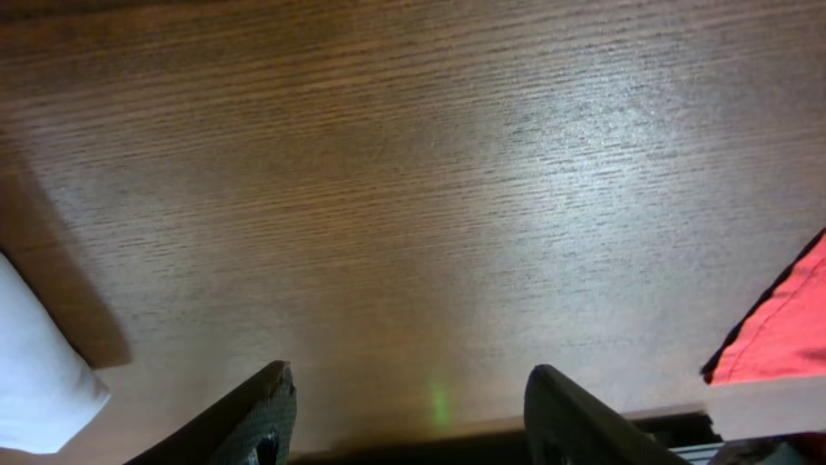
How far do the fingertips need to slide left or right to match up with the red garment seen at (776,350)? Answer: Right by 8.5 inches
Before grasping the white cloth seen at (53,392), what lateral and vertical alignment move is needed? Answer: Left by 6.7 inches, then down by 3.1 inches
What's the forward offset of the white cloth from the fingertips along the tool axis? Answer: 2.9 inches
